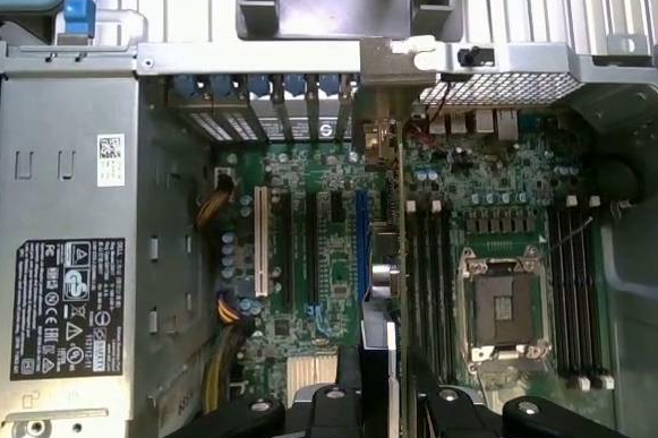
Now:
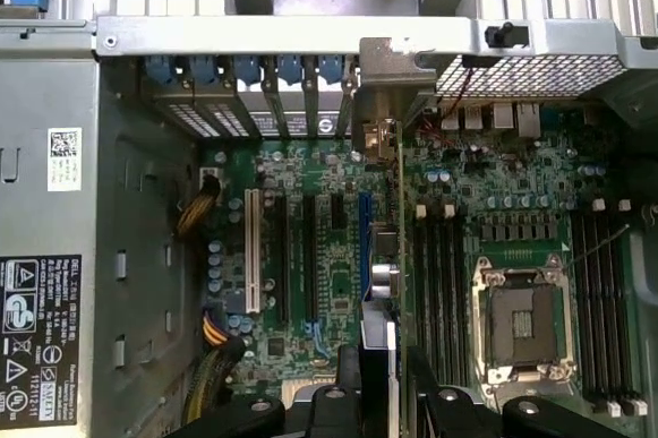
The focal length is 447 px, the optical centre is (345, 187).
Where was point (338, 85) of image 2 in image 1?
[335, 96]
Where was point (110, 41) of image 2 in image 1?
[148, 63]
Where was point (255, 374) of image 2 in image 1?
[263, 351]
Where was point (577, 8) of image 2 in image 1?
[555, 24]
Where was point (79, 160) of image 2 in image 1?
[123, 160]
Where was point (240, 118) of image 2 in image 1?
[251, 124]
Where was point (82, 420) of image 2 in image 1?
[126, 372]
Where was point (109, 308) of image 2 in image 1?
[145, 283]
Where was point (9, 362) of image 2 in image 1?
[68, 324]
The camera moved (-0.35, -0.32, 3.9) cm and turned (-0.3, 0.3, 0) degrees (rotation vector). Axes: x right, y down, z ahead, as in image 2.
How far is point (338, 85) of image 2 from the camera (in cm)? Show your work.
In image 1: (335, 96)
Lens distortion: small
Corrected for the turn = (335, 96) rotated by (0.3, -0.3, 0) degrees = (333, 94)
Shift in y = 94 - 85 = 9 px, too small to triangulate
Depth ≈ 22.9 cm
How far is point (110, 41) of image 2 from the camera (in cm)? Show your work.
In image 1: (148, 63)
Lens distortion: small
Corrected for the turn = (148, 63) rotated by (0.3, -0.3, 0) degrees = (145, 60)
Shift in x = 145 - 110 = 35 px
Pixels from centre = 145 - 345 = -200 px
Depth = (focal length * move right - pixels from centre * move ahead) / shift = (447 * (-0.35) - (-200) * 3.9) / 35 = (-156.45 - (-780)) / 35 = 623.55 / 35 = 17.8 cm
